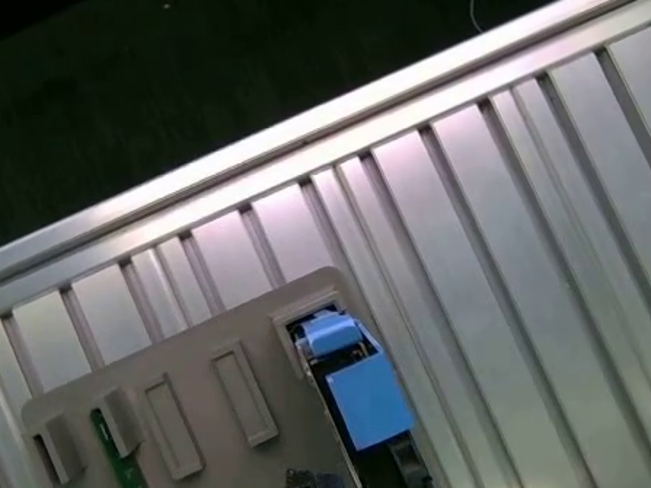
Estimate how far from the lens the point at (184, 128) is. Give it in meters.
1.132m.

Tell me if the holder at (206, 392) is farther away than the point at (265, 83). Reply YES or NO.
NO.

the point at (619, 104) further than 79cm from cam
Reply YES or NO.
NO.

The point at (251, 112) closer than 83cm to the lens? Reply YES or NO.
NO.

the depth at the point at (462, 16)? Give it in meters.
1.179m.

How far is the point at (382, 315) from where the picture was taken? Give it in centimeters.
34.7cm.

